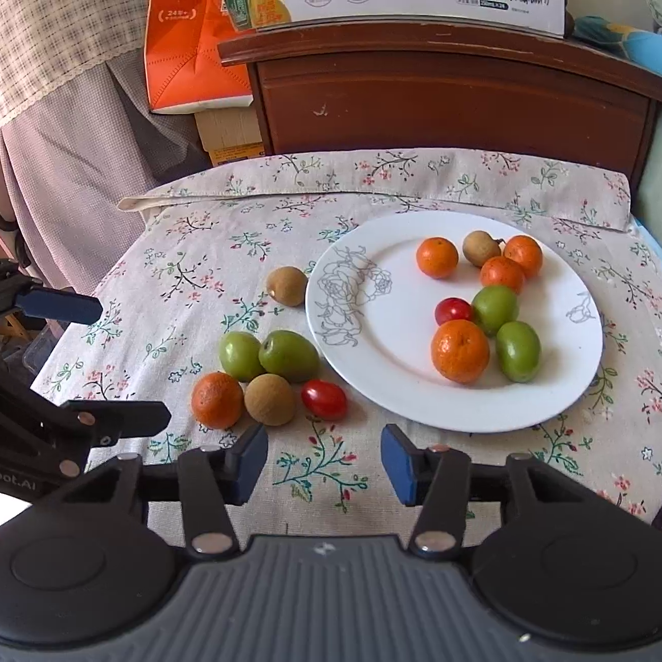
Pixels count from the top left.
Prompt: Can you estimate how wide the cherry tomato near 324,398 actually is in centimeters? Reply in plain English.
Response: A grasp on the cherry tomato near 324,398 requires a jaw opening of about 2.5 centimetres.

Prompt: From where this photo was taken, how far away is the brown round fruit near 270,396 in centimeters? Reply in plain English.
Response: The estimated depth of the brown round fruit near 270,396 from the camera is 19.7 centimetres.

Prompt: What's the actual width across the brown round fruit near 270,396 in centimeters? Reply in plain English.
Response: The width of the brown round fruit near 270,396 is 2.7 centimetres.

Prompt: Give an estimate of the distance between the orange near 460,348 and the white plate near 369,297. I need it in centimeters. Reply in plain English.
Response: distance from the orange near 460,348 to the white plate near 369,297 is roughly 8.6 centimetres

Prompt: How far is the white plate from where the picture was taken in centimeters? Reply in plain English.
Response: The white plate is at a depth of 25.8 centimetres.

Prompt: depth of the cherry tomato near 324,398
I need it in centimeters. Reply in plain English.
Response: Looking through the camera, the cherry tomato near 324,398 is about 19.9 centimetres away.

